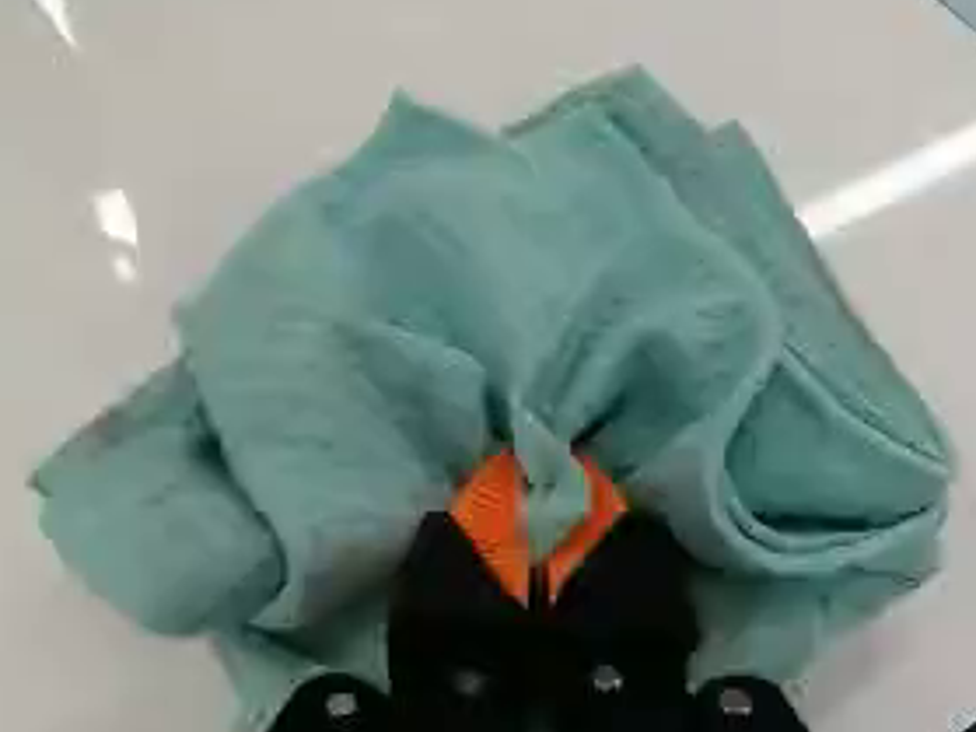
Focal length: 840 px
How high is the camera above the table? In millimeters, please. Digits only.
214
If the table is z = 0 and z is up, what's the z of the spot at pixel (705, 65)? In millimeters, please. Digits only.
0
